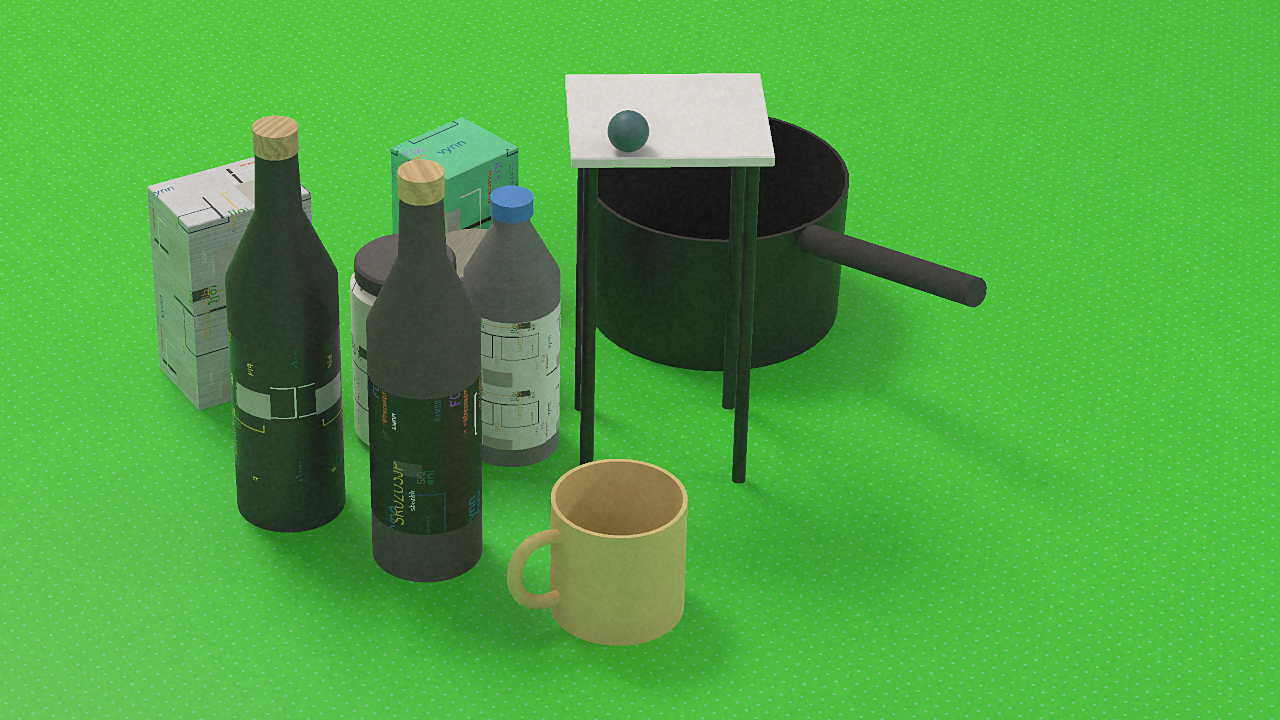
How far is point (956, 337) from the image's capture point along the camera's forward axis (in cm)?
256.6

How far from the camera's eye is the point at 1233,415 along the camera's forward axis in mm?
2484

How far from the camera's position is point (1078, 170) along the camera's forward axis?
278.6 cm

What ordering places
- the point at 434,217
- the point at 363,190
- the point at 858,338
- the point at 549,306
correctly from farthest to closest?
the point at 363,190
the point at 858,338
the point at 549,306
the point at 434,217

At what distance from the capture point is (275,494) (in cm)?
232.0

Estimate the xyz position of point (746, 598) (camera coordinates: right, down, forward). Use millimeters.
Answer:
(72, 162, 2284)

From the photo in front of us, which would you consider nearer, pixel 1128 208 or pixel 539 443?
pixel 539 443

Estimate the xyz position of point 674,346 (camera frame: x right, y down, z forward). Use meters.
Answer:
(0.026, -0.010, 2.513)

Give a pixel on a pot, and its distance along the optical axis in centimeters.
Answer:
(688,277), 247.5 centimeters

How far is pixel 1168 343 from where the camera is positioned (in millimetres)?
2565

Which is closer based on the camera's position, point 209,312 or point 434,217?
point 434,217

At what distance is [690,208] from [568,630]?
520 millimetres

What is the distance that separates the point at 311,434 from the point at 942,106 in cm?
79.8

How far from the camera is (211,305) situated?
7.939ft

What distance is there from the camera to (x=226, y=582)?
2287 millimetres

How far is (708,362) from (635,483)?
263 mm

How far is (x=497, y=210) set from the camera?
2319 millimetres

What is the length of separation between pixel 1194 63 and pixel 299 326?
1.029m
